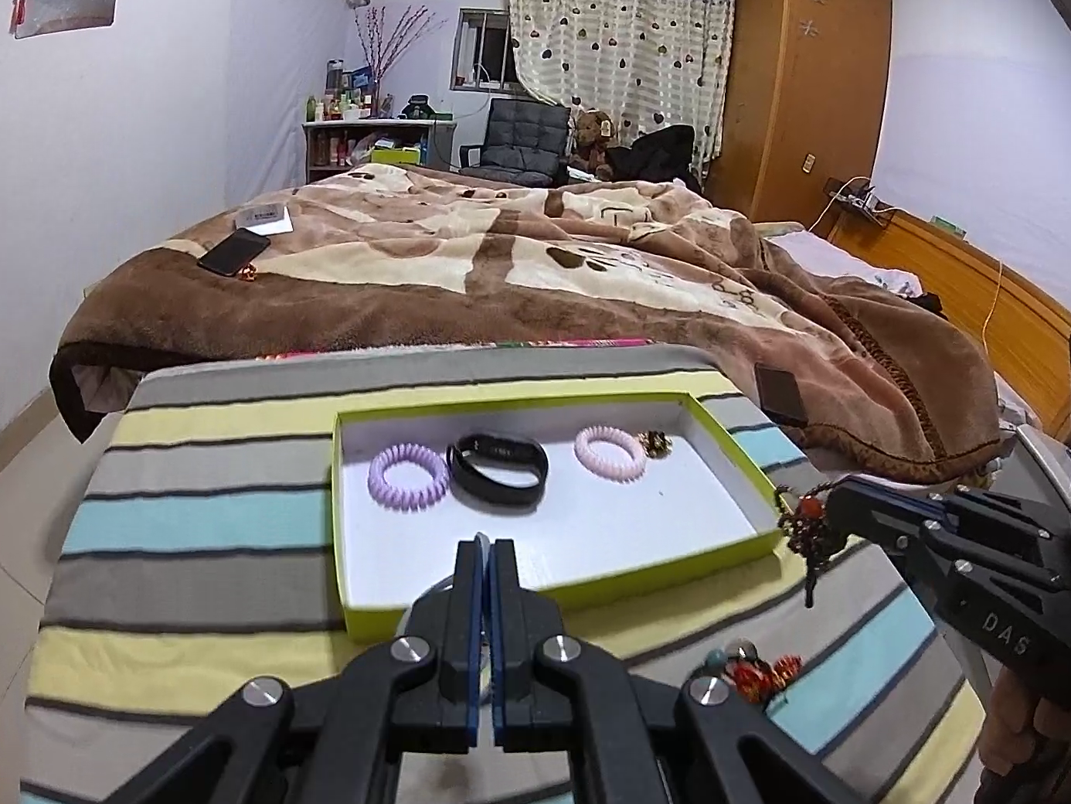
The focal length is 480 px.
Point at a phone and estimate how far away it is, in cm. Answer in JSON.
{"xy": [242, 246], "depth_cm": 75.6}
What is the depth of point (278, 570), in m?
0.24
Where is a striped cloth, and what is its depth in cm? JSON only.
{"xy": [195, 577], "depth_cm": 22.2}
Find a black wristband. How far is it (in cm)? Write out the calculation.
Pixel: (508, 452)
Edge pixels: (447, 462), (546, 478)
Size in the image = √((546 - 447)² + (478 - 462)²) = 100 px
True size ≈ 6.8 cm
Depth = focal length · true size / size in the image = 480 · 6.8 / 100 = 32.6 cm
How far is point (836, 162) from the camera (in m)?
1.34
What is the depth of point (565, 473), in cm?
32.2
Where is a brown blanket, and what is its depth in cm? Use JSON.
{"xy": [392, 257], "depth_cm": 80.6}
